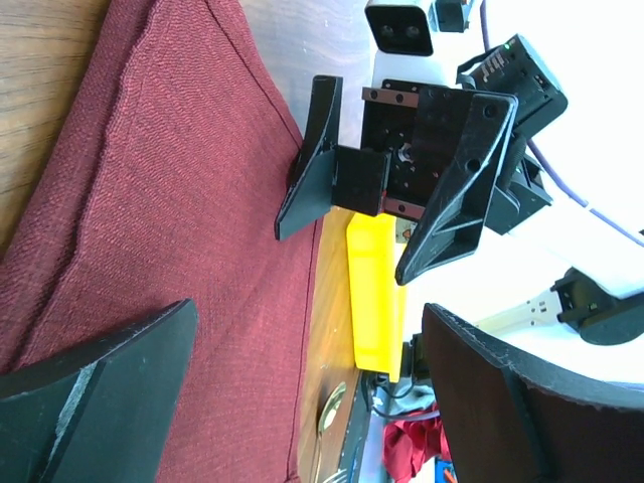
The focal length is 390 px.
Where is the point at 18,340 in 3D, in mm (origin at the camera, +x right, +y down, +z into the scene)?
(-78, 24, 97)

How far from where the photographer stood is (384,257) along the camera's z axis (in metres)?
0.487

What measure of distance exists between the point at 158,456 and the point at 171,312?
0.141 ft

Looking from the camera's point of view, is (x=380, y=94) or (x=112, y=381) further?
(x=380, y=94)

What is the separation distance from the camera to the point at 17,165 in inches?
3.94

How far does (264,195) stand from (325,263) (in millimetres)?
174

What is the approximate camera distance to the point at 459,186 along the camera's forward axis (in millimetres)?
228

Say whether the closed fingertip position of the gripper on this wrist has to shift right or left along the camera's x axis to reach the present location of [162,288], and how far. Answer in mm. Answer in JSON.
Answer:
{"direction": "left", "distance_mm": 55}

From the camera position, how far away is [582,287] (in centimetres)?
48.7

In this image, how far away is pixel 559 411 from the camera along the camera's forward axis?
0.203 feet

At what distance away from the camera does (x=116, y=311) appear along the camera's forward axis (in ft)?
0.416

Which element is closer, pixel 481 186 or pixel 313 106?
pixel 481 186

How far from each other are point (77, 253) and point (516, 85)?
0.986 feet

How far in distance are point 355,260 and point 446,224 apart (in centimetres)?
26.7

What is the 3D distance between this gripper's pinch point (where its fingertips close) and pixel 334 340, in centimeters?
30.7

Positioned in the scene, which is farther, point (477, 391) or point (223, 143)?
point (223, 143)

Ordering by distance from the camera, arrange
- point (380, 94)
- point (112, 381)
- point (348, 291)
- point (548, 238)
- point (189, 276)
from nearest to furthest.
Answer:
point (112, 381) < point (189, 276) < point (380, 94) < point (548, 238) < point (348, 291)

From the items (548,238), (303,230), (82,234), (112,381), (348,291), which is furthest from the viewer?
(348,291)

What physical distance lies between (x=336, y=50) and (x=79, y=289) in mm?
407

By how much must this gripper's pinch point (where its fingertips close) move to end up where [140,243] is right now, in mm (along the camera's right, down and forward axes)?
(-58, -25, -12)

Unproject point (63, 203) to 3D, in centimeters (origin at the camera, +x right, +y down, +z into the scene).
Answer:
(-7.6, -1.2, 11.1)

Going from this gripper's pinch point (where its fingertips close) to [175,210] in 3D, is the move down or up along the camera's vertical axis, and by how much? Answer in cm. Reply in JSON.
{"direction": "up", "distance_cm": 3.8}

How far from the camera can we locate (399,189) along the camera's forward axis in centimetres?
30.5

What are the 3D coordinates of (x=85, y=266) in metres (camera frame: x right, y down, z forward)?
(-0.072, 0.006, 0.115)

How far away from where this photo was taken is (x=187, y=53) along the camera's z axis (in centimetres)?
15.7

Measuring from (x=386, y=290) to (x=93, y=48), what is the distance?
0.427 metres

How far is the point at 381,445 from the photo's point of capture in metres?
0.851
